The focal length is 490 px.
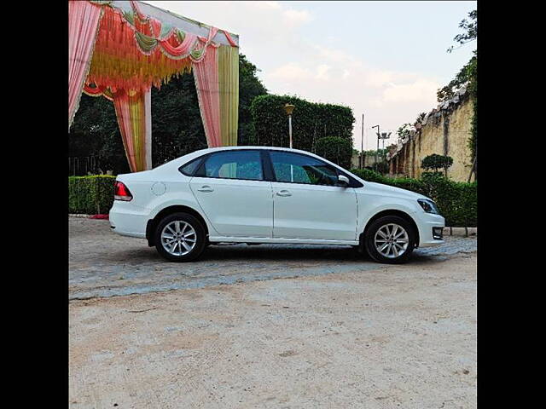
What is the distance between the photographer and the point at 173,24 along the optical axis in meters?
10.2

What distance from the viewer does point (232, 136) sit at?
11664 mm

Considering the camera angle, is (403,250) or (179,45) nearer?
(403,250)

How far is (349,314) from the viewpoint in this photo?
3.99 metres

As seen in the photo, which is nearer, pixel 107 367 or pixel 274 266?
pixel 107 367

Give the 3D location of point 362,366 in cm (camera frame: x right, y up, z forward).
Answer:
(51, -93, 283)

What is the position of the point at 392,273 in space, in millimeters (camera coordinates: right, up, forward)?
(1410, -824, 5824)

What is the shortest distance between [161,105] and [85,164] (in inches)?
188

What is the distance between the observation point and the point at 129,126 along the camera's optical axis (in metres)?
13.0

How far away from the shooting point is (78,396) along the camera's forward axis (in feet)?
7.92

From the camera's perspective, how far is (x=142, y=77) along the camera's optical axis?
40.5 feet

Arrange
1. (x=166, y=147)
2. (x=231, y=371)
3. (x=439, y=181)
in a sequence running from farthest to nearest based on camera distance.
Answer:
(x=166, y=147)
(x=439, y=181)
(x=231, y=371)

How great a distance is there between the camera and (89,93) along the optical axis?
1327cm

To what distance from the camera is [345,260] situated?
269 inches

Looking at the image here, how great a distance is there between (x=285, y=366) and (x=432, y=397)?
0.83 meters

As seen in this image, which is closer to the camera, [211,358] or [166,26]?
[211,358]

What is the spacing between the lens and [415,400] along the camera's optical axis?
2383 mm

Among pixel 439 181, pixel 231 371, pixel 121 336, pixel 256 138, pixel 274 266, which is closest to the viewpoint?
pixel 231 371

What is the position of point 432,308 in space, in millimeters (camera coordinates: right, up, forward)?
(1369, -894, 4207)

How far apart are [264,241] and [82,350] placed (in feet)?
11.7

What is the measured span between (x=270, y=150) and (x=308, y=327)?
11.4 feet

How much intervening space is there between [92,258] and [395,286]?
414 cm

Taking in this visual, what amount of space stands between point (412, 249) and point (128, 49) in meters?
7.68
